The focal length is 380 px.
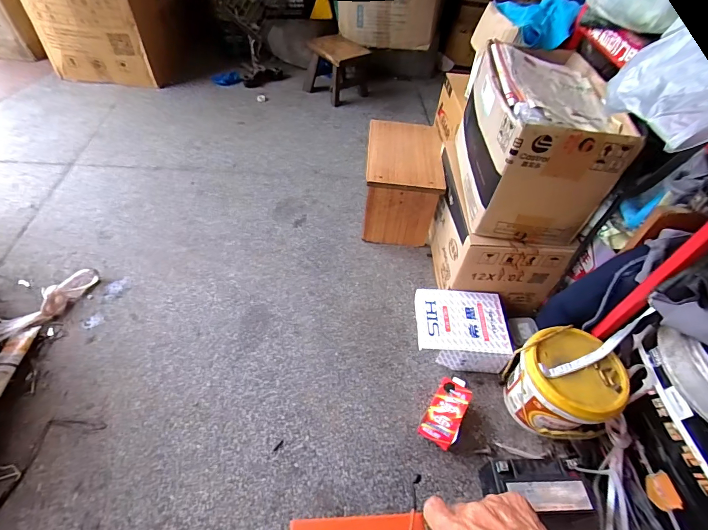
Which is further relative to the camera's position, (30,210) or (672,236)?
(30,210)

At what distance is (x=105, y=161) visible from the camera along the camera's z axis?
1.21 metres

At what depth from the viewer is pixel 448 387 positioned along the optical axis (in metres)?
0.76

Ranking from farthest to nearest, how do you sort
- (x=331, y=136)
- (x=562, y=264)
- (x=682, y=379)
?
(x=331, y=136) > (x=562, y=264) > (x=682, y=379)

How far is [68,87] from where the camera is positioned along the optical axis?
1.50m

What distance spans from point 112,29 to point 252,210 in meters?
0.92

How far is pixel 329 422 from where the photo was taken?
0.75m

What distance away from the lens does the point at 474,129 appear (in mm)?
815

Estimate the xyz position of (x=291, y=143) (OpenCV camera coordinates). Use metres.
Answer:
(-0.225, -0.435, 1.348)

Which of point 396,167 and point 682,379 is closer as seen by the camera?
point 682,379

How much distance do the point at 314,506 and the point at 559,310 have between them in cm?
59.0

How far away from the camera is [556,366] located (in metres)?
0.69

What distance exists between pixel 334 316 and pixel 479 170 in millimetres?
460

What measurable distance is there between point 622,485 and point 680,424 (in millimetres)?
155

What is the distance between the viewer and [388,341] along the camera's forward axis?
87.8 cm

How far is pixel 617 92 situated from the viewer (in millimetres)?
455

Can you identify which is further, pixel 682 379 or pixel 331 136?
pixel 331 136

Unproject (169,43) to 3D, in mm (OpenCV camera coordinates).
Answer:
(-770, -922, 1570)

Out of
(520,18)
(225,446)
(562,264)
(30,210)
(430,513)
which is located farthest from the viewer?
(30,210)

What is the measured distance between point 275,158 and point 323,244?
1.383 feet

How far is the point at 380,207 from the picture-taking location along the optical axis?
97.6cm

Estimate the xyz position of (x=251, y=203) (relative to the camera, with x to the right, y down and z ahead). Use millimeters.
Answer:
(-306, -184, 1130)

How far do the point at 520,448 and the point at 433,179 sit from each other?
613 mm
